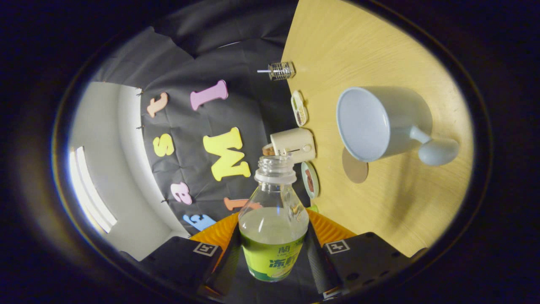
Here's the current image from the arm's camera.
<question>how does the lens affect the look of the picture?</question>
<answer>strong fisheye distortion with dark edges</answer>
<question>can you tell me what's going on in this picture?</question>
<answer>a gripper is around an open clear plastic bottle with a green label, with a wooden table, a pale mug and colourful letters on dark fabric beyond it.</answer>
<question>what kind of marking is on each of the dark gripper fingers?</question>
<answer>each one has a small black and white square marker on it.</answer>
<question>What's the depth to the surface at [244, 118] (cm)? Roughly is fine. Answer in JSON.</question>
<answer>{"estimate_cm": 77}</answer>
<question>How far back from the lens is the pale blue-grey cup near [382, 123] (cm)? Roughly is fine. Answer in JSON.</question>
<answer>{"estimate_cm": 8}</answer>
